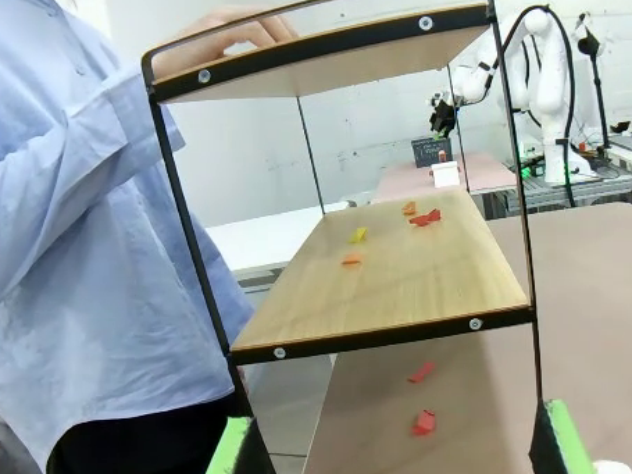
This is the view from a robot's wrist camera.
camera to pixel (414, 324) distance pls
(Unit: feet) Roughly is fine.
=> Approx. 1 foot
Tell me how far into the scene pixel (414, 124) sits, measured from the camera. (Unit: feet) Roughly is fine.
=> Approx. 11 feet
What's the distance to pixel (420, 350) from the camera position (feet)? Roughly is fine.
=> Approx. 2 feet
What depth would a depth sensor at the camera report for pixel (175, 31) (feet)? Roughly is fine.
=> Approx. 8 feet
